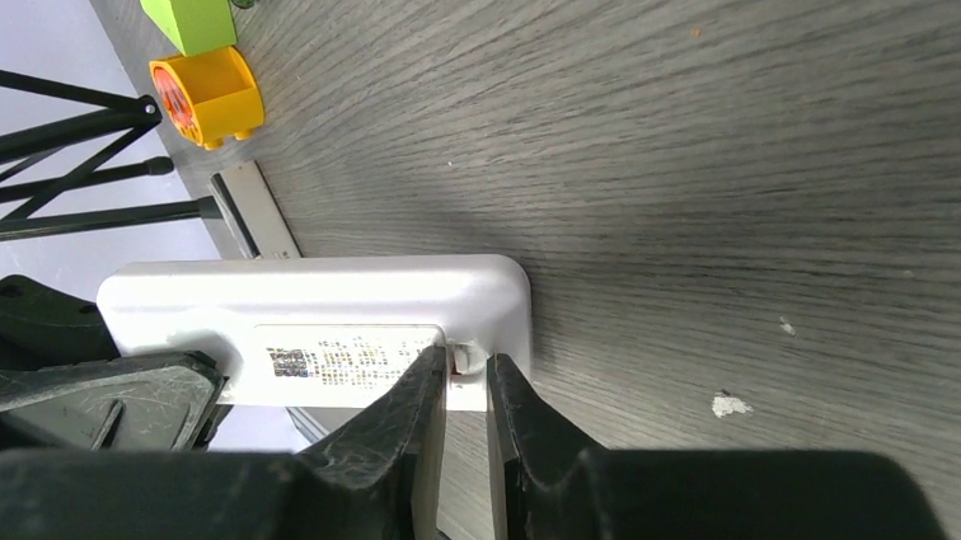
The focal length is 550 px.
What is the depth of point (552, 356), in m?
0.166
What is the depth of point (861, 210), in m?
0.080
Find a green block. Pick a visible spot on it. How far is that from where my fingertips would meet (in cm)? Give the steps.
Where the fingertips would meet: at (464, 362), depth: about 14.9 cm
Green block: at (193, 26), depth: about 23.2 cm
Forward = object depth - fingertip depth = 23.2 - 14.9 = 8.3 cm
Right of the fingertips: about -11.7 cm
Down from the fingertips: about -13.4 cm
Distance = sqrt(forward^2 + right^2 + down^2) = sqrt(8.3^2 + (-11.7)^2 + (-13.4)^2) = 19.6 cm
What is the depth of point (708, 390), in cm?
12.1
